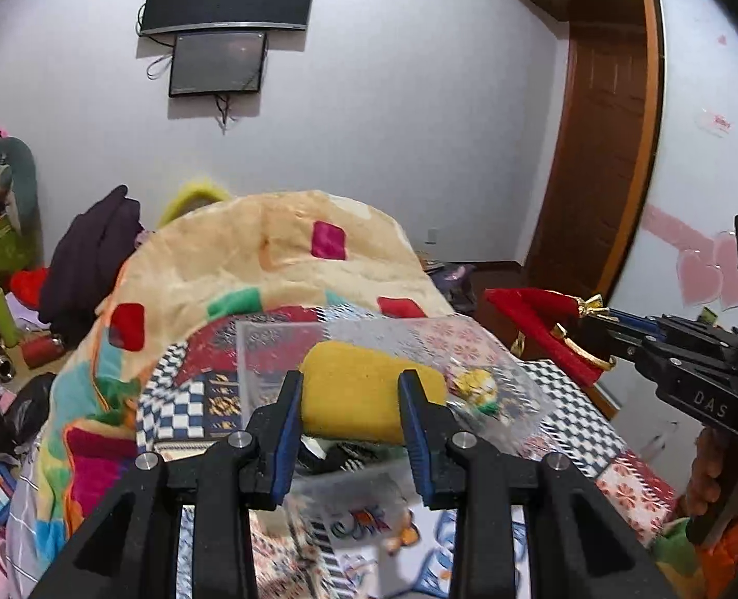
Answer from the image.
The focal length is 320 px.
[request] Locate a yellow sponge and estimate the distance from the camera (feet).
[reply] x=353, y=400, 0.4 feet
[request] Where in the image do you see a patterned quilt, and how far from the camera (in feet)?
[reply] x=229, y=400, 0.9 feet
[request] Do you see a wooden door anywhere?
[reply] yes
